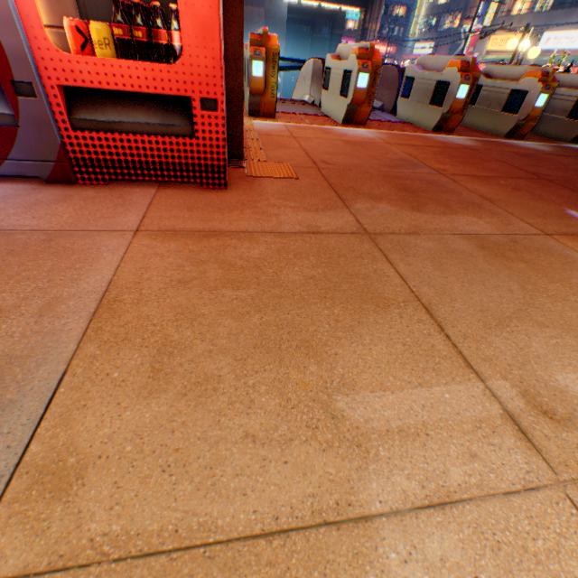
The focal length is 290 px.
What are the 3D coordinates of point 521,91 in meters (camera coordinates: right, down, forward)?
(4.83, -4.10, 6.01)

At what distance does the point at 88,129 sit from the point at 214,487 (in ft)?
7.81

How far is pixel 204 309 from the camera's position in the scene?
4.17ft

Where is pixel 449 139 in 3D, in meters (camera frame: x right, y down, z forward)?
(3.03, -2.83, 5.46)

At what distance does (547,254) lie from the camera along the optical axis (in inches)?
79.5

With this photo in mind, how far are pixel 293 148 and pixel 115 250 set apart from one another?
2.90m

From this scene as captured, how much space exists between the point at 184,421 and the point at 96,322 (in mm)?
591

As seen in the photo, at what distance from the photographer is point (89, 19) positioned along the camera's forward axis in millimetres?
2184

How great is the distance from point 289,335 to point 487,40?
48.5 m

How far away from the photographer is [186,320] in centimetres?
121

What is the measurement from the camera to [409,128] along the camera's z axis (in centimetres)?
602

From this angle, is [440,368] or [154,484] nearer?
[154,484]

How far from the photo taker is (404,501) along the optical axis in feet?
2.53

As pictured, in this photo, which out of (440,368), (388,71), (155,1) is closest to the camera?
(440,368)

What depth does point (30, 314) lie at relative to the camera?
1.16 metres

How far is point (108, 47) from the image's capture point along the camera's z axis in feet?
5.98

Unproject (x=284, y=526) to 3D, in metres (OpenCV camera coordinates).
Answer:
(-0.01, 0.58, 0.71)

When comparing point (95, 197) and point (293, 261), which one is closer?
point (293, 261)

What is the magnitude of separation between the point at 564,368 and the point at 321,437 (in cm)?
110

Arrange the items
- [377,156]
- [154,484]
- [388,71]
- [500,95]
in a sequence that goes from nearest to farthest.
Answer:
[154,484] < [377,156] < [500,95] < [388,71]

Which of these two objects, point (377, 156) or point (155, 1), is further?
point (377, 156)

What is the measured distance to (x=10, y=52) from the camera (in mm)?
1700

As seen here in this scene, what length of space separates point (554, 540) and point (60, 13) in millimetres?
3491
